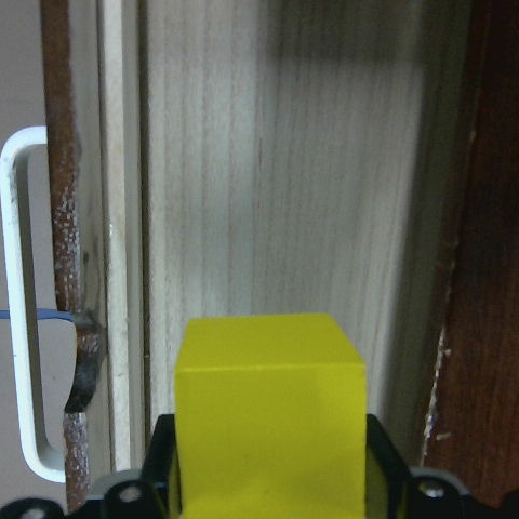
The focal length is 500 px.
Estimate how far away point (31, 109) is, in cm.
34.4
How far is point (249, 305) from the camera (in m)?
0.252
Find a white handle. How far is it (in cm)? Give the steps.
Location: (44, 460)
Endpoints: (21, 130), (39, 475)
Apparent size = √((39 - 21)² + (475 - 130)²) = 345 px
True size ≈ 15.9 cm
Depth = focal length × true size / apparent size = 500 × 15.9 / 345 = 23.0 cm
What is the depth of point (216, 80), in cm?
22.5
